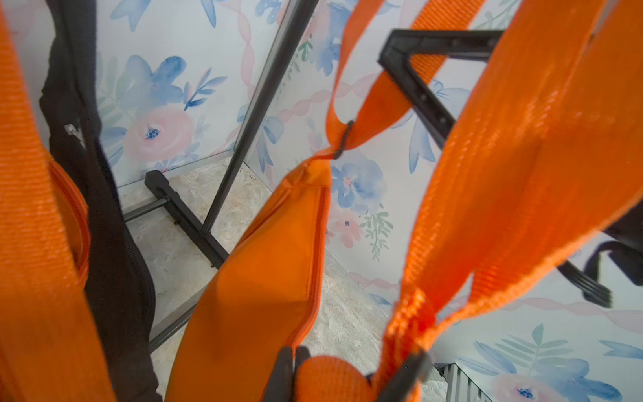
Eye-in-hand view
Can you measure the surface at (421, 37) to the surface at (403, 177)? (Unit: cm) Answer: ~42.8 cm
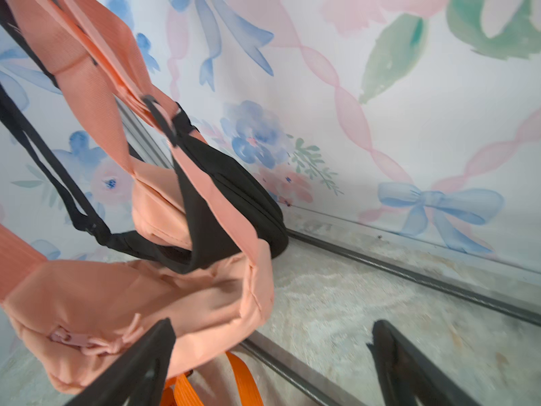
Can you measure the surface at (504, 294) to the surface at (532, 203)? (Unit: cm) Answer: ~11.7 cm
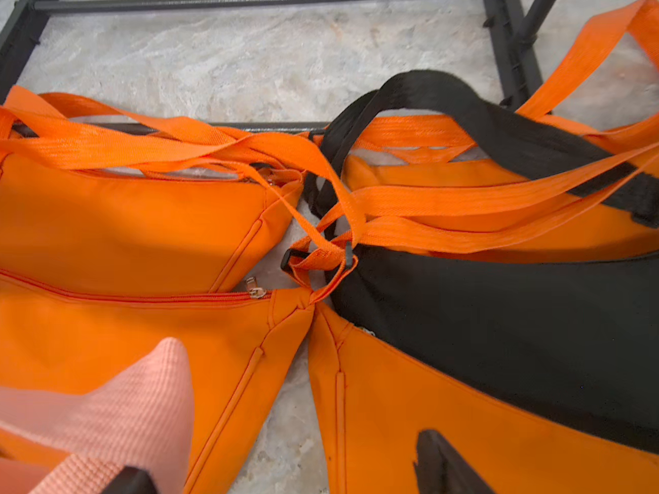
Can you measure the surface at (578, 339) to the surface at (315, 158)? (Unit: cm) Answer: ~20.3 cm
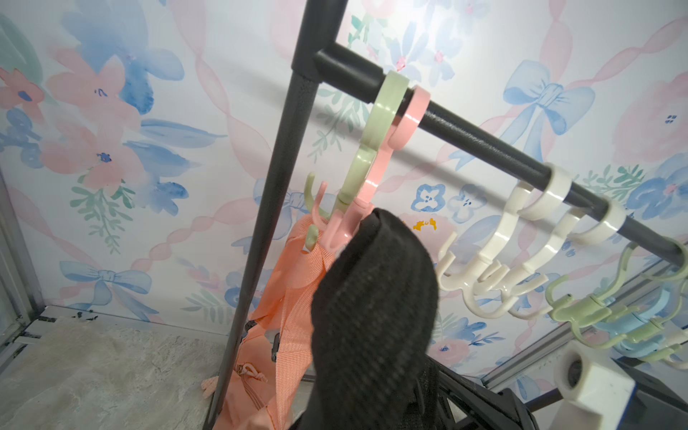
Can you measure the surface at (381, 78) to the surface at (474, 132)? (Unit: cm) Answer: ~7.0 cm
